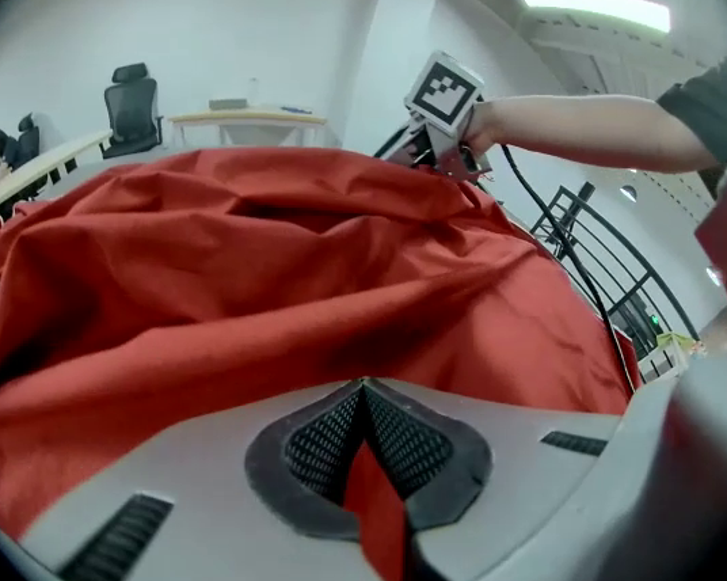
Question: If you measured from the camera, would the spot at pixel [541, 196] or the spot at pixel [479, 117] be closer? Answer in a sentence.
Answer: Between the spot at pixel [541, 196] and the spot at pixel [479, 117], the one that comes first in depth is the spot at pixel [479, 117].

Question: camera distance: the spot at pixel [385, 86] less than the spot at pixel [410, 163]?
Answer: nope

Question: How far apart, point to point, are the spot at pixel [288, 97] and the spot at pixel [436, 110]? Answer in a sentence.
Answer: distance from the spot at pixel [288, 97] to the spot at pixel [436, 110] is roughly 2.24 m

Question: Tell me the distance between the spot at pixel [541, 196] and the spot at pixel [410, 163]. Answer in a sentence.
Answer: The spot at pixel [541, 196] and the spot at pixel [410, 163] sit about 5.44 m from each other.

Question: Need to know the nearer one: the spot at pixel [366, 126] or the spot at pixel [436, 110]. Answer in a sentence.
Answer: Checking the spot at pixel [366, 126] against the spot at pixel [436, 110], the one with less depth is the spot at pixel [436, 110].

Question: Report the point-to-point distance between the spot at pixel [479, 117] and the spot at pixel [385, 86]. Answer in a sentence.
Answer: The straight-line distance between the spot at pixel [479, 117] and the spot at pixel [385, 86] is 2.18 m.

